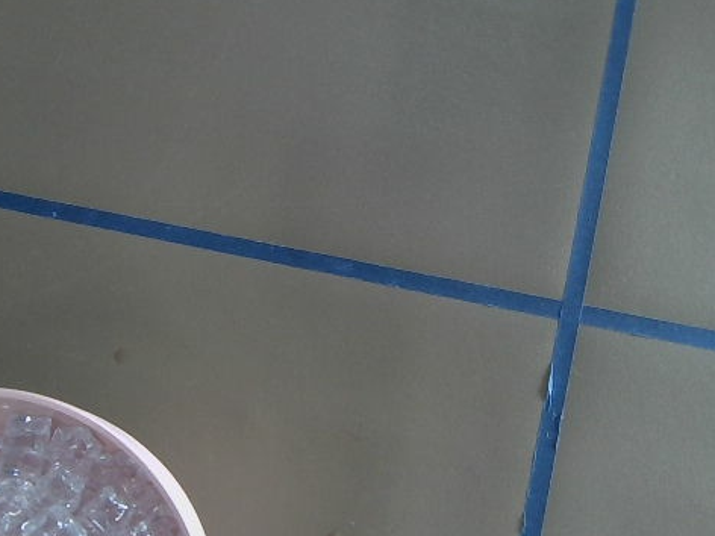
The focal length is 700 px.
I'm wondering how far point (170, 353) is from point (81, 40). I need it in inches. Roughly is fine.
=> I'd say 8 in.
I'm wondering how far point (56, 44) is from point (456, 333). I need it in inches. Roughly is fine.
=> I'd say 11 in.
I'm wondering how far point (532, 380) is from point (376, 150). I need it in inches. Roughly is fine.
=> I'd say 6 in.
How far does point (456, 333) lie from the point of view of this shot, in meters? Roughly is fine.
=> The depth is 0.38 m.
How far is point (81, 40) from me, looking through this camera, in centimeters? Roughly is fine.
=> The depth is 41 cm.
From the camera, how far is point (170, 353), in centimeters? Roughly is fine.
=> Depth: 38 cm.
